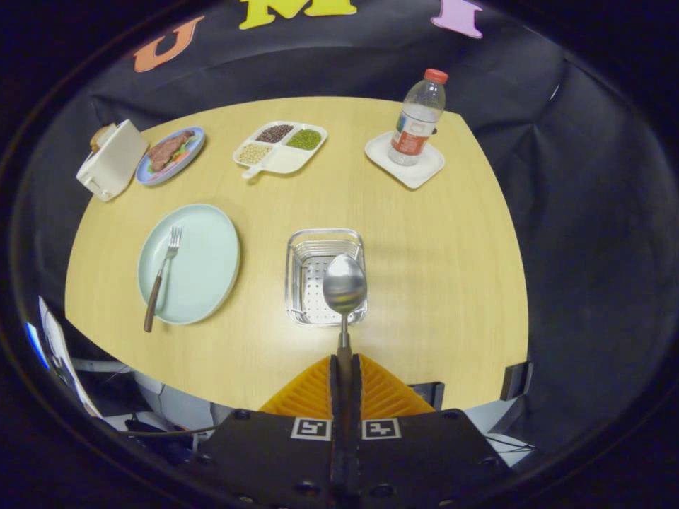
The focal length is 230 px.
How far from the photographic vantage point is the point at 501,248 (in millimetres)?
330

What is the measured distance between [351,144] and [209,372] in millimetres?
524

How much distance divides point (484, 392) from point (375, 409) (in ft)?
1.052

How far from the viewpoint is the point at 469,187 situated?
375mm

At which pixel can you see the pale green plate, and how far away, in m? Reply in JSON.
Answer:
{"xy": [206, 265], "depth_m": 0.307}

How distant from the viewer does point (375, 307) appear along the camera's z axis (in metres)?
0.296

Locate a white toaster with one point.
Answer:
(111, 161)

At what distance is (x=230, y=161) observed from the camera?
39.1cm

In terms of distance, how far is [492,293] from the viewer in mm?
302

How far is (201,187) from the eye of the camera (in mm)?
367

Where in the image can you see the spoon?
(345, 286)

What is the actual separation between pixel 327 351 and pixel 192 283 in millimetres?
234

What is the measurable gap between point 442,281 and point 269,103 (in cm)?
65.9

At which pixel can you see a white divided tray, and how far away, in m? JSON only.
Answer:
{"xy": [281, 148], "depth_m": 0.381}

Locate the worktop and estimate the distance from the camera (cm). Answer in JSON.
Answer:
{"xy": [433, 283], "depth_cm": 30.9}

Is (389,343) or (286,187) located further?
(286,187)

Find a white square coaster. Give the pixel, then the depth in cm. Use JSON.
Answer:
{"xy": [407, 170], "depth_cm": 37.2}

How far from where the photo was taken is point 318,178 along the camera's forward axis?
37.2cm

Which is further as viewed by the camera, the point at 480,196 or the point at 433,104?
the point at 480,196

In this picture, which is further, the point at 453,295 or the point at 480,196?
the point at 480,196

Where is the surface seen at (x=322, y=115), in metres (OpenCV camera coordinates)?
(-0.046, -0.377, 0.442)

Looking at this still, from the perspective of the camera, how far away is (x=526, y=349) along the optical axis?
0.259 metres

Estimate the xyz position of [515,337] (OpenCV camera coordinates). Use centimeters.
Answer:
(29.2, 16.0, 27.1)
